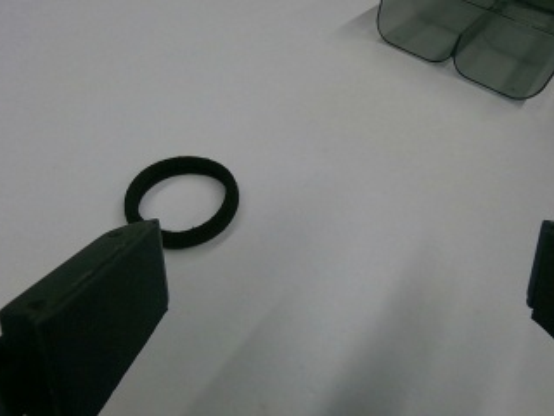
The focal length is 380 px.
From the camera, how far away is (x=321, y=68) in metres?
0.243

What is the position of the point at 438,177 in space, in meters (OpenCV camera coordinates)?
(0.084, -0.016, 0.186)

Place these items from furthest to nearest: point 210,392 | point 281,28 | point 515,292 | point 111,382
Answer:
1. point 281,28
2. point 515,292
3. point 210,392
4. point 111,382

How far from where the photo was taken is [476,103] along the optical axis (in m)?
0.230

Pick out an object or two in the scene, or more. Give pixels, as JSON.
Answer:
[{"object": "ring", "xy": [182, 201]}]

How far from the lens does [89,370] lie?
6.6 cm

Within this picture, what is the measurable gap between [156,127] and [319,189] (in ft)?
0.296

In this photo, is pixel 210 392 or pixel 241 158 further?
pixel 241 158

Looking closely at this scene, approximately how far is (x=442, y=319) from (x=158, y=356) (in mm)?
104

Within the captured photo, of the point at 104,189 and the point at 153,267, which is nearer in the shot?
the point at 153,267

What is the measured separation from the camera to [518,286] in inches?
5.88

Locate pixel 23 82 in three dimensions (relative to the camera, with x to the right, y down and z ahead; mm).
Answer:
(-137, -68, 217)

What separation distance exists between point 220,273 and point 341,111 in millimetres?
121

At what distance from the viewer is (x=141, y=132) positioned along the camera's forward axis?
19.6 centimetres

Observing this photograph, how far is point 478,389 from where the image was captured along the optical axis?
124 mm

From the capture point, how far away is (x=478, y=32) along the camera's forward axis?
242 millimetres

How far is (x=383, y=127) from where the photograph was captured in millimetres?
209

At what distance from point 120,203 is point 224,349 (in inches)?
3.11
